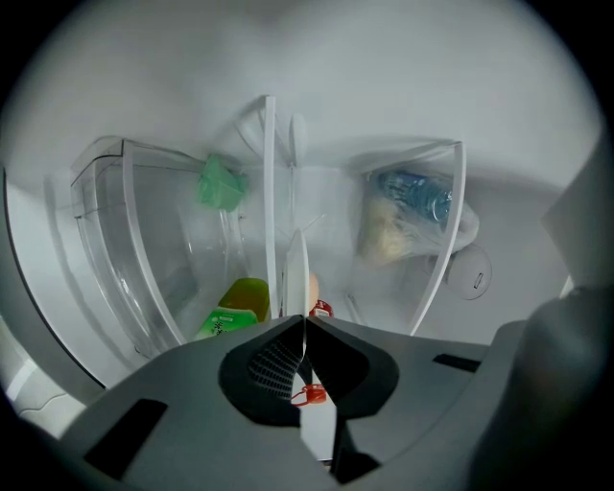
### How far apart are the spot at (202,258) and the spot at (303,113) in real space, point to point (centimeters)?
About 44.5 centimetres, straight-line.

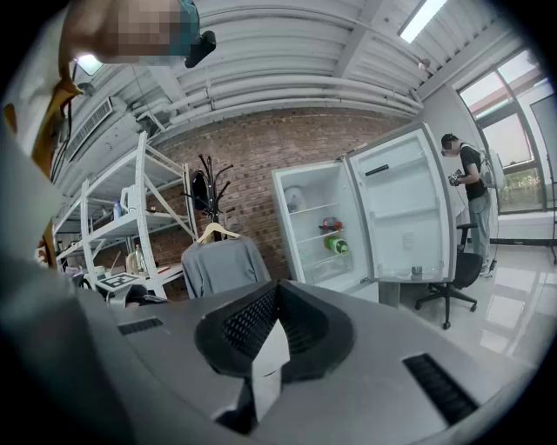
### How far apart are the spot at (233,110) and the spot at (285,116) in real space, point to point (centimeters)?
About 59.4 centimetres, straight-line.

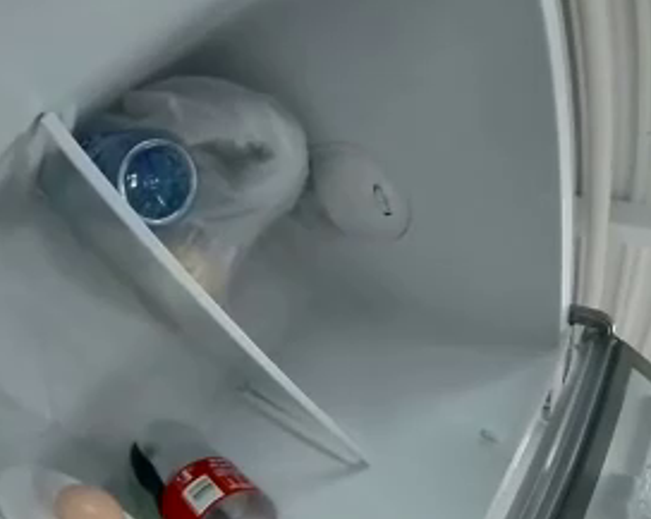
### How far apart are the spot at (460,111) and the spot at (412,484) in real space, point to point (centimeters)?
About 34.7 centimetres, straight-line.

